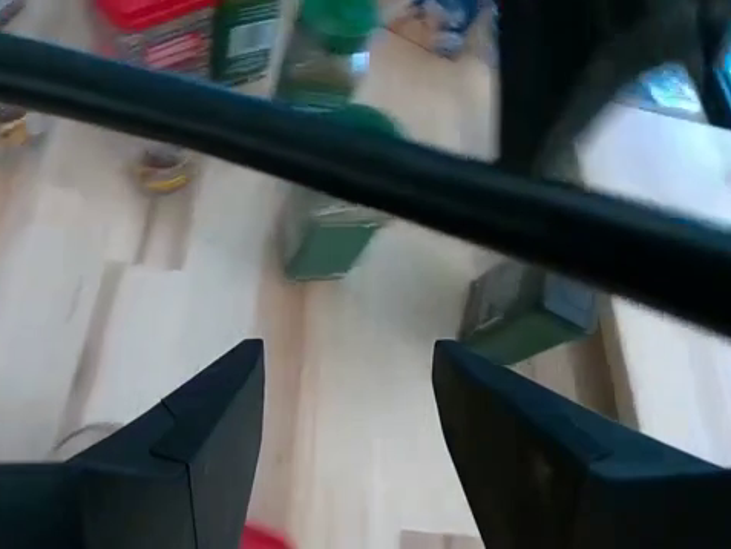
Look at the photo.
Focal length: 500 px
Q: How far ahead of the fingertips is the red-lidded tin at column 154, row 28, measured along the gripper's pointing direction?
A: Something like 20.0 centimetres.
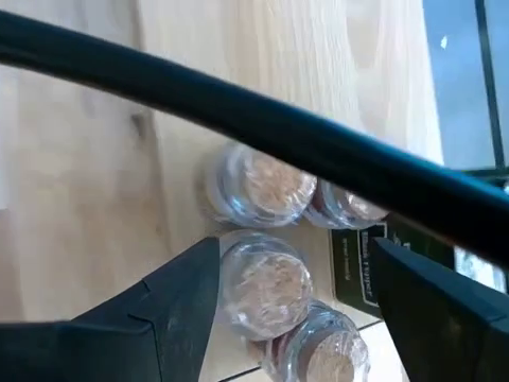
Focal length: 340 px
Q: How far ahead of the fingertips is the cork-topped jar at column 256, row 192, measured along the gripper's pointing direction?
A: Something like 2.6 centimetres.
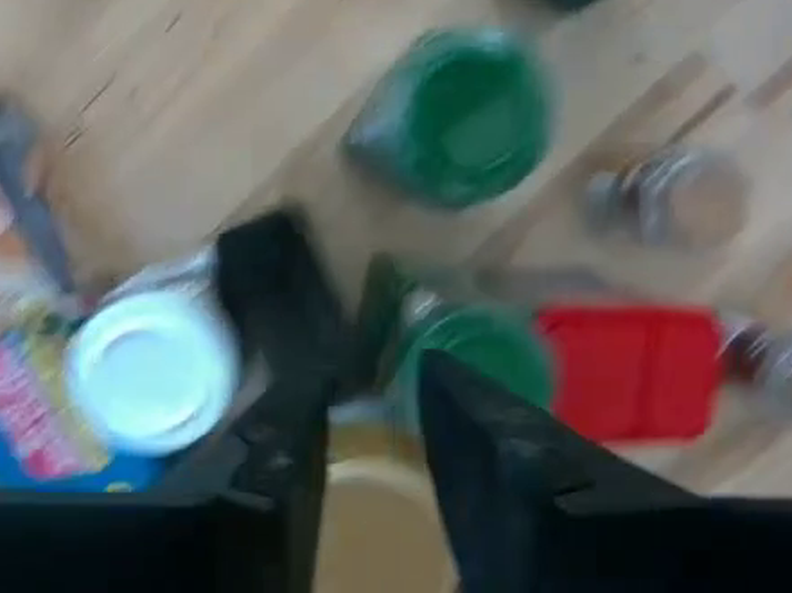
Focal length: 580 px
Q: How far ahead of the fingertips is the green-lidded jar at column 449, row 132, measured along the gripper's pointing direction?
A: Something like 5.7 centimetres.
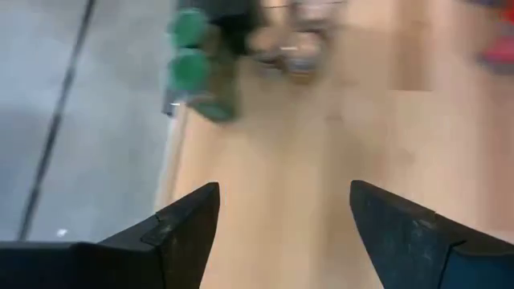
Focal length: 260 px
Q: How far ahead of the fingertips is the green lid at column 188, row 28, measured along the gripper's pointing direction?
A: Something like 17.3 centimetres.
